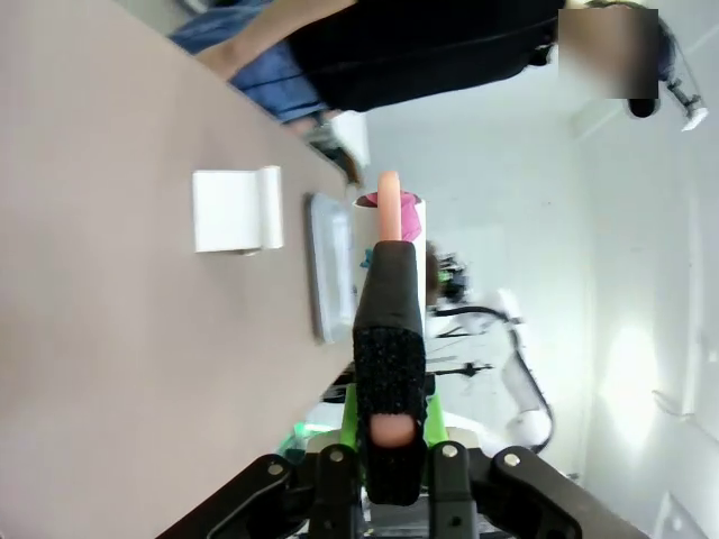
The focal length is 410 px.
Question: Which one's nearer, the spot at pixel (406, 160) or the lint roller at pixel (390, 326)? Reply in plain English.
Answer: Of the two, the spot at pixel (406, 160) and the lint roller at pixel (390, 326), the one nearest the camera is the lint roller at pixel (390, 326).

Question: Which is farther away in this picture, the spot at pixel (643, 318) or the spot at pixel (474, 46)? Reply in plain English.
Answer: Of the spot at pixel (643, 318) and the spot at pixel (474, 46), the more remote from the camera is the spot at pixel (643, 318).

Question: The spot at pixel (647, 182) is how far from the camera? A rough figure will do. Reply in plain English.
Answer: The camera depth at the spot at pixel (647, 182) is 2.2 meters.

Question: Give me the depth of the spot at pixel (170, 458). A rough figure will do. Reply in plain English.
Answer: The distance between the camera and the spot at pixel (170, 458) comes out to 0.4 meters.

